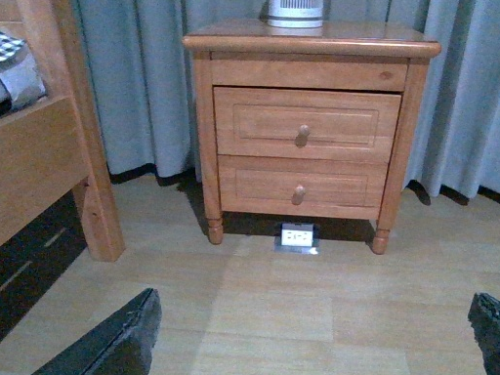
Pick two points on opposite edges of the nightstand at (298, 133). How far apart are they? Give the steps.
Actual size ≈ 44.4 cm
Endpoints: (198, 127), (411, 140)
Size in pixels = √((411 − 198)² + (140 − 127)²) = 213 px
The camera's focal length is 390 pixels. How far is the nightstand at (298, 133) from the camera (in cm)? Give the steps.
Distance = focal length × actual size ÷ size in pixels = 390 × 44.4 ÷ 213 = 81.3 cm
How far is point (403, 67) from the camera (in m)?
0.736
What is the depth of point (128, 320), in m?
0.085
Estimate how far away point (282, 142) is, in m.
0.847
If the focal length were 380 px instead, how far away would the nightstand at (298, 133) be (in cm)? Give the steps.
Distance = focal length × actual size ÷ size in pixels = 380 × 44.4 ÷ 213 = 79.2 cm
